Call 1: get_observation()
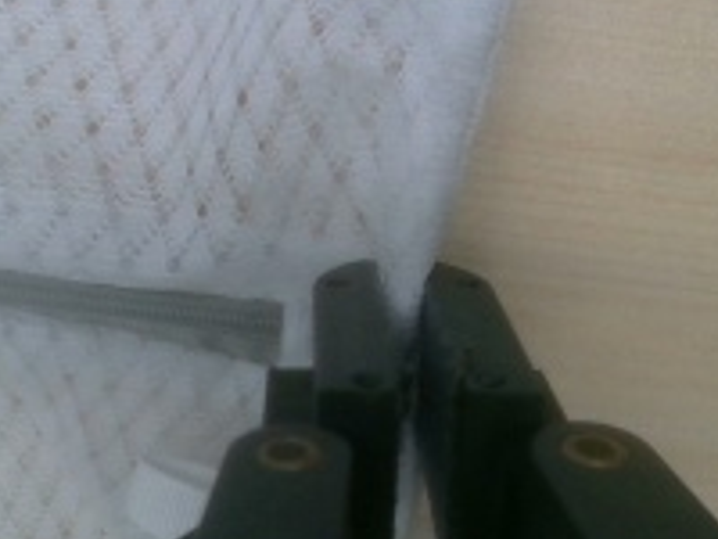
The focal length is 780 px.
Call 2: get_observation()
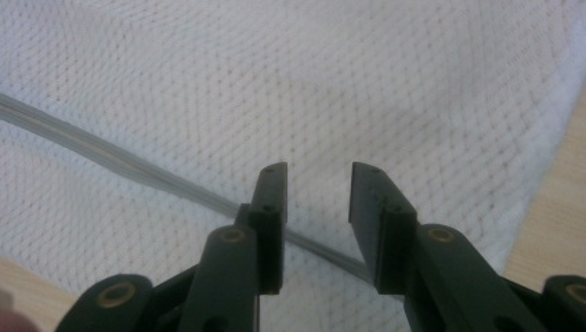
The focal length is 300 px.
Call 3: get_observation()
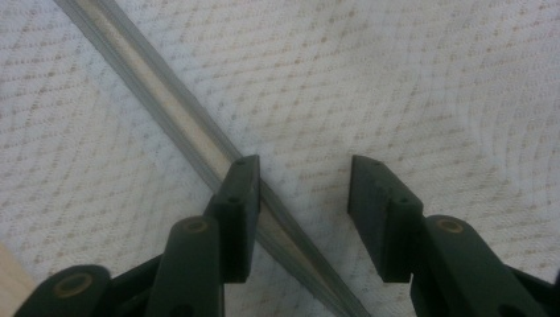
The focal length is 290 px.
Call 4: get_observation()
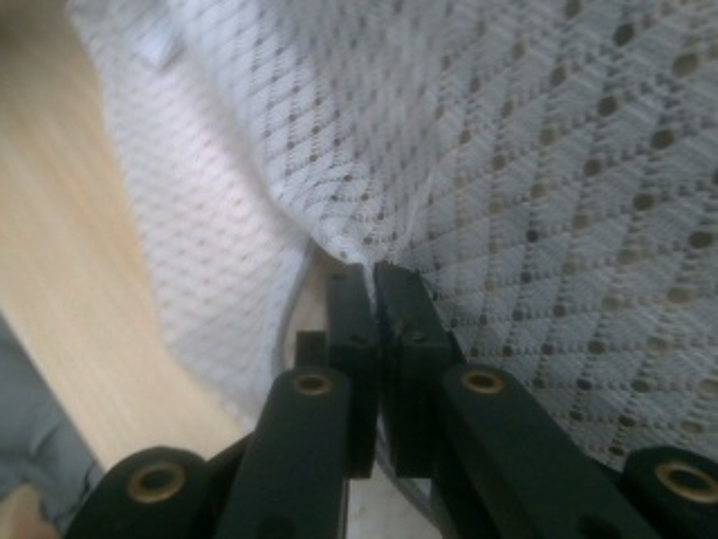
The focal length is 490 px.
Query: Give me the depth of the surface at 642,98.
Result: 6.4 cm
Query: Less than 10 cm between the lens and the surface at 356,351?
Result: yes
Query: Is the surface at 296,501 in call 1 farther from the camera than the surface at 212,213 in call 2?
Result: no
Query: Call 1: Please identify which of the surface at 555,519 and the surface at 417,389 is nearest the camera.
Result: the surface at 555,519
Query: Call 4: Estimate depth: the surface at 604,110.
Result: 6.8 cm
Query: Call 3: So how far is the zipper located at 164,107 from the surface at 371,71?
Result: 8.7 cm
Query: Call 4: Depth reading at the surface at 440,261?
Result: 9.8 cm
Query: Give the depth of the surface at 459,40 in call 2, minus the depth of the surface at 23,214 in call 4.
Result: -2.9 cm
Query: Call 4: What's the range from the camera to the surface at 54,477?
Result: 19.8 cm
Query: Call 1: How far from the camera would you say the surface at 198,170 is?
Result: 10.4 cm
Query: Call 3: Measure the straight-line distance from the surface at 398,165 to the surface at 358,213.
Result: 4.1 cm
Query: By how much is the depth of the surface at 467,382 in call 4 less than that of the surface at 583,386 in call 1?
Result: 6.8 cm
